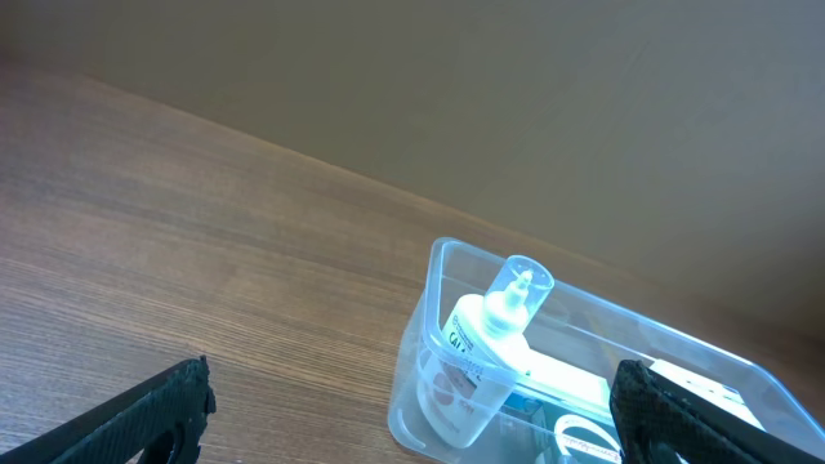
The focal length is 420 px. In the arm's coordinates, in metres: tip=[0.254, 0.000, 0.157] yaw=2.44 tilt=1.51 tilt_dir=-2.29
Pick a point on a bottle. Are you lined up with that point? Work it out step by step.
Bottle: at (462, 397)
Where the gripper would land if it went straight down: below the picture
Gap right in the picture ~ 0.072 m
Gap up in the picture ~ 0.094 m
Picture right, in the arm's axes = (cos(yaw), sin(yaw)) = (cos(2.44), sin(2.44)) = (-0.764, 0.645)
Picture up, in the arm's axes = (-sin(yaw), cos(yaw)) = (-0.645, -0.764)
Move = gap right * picture right + gap up * picture up = 0.072 * (-0.764, 0.645) + 0.094 * (-0.645, -0.764) = (-0.116, -0.025) m
New position = tip + move = (0.254, 0.000) + (-0.116, -0.025) = (0.138, -0.025) m
Length of the move = sqrt((-0.116)**2 + (-0.025)**2) = 0.119 m
Lined up (within 0.02 m)? 0.119 >= 0.02, so no
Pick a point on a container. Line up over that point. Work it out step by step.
Container: at (585, 333)
Where the gripper would land if it went straight down: below the picture
Gap right in the picture ~ 0.208 m
Gap up in the picture ~ 0.208 m
Picture right, in the arm's axes = (cos(yaw), sin(yaw)) = (cos(2.44), sin(2.44)) = (-0.764, 0.645)
Picture up, in the arm's axes = (-sin(yaw), cos(yaw)) = (-0.645, -0.764)
Move = gap right * picture right + gap up * picture up = 0.208 * (-0.764, 0.645) + 0.208 * (-0.645, -0.764) = (-0.293, -0.025) m
New position = tip + move = (0.254, 0.000) + (-0.293, -0.025) = (-0.039, -0.025) m
Length of the move = sqrt((-0.293)**2 + (-0.025)**2) = 0.294 m
Lined up to begin with (within 0.02 m)? 0.294 >= 0.02, so no
